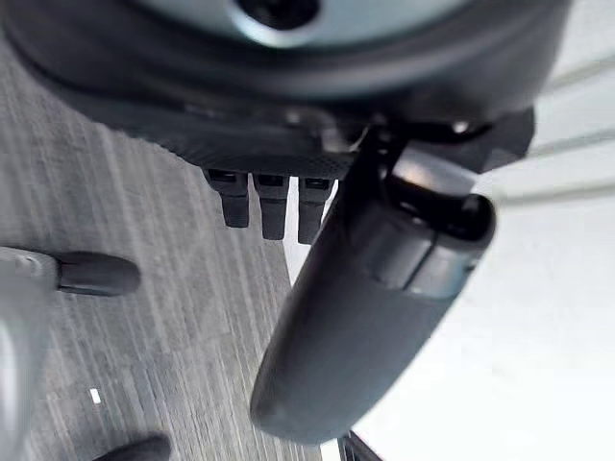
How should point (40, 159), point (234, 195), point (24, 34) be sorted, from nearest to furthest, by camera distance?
point (24, 34) → point (234, 195) → point (40, 159)

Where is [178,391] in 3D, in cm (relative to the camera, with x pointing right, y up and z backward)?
(-28.2, -29.8, -57.7)

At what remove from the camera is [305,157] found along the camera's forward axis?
2.68 inches

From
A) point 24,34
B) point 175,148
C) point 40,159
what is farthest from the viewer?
point 40,159

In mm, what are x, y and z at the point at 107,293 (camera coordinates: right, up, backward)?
(-377, -93, -515)

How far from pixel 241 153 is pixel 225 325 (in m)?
0.612

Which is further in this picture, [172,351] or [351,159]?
[172,351]

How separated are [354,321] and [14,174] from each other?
0.623 metres

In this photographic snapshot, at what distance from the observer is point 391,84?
0.157 ft

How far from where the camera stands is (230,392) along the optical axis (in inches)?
24.62

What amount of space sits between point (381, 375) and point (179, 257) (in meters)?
0.579

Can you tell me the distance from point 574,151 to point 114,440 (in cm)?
76.4

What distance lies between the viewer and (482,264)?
0.812ft

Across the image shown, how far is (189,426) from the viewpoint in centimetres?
58.9

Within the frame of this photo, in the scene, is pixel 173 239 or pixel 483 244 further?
pixel 173 239

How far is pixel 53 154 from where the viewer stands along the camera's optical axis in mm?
467

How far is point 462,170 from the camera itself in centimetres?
5.5

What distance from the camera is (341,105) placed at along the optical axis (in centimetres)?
5.1

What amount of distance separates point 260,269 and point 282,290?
0.072m

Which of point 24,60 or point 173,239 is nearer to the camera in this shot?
point 24,60

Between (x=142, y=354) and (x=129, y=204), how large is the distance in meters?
0.282

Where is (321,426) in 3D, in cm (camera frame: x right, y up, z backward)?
(0.0, -5.2, -8.1)

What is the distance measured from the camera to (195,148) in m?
0.067
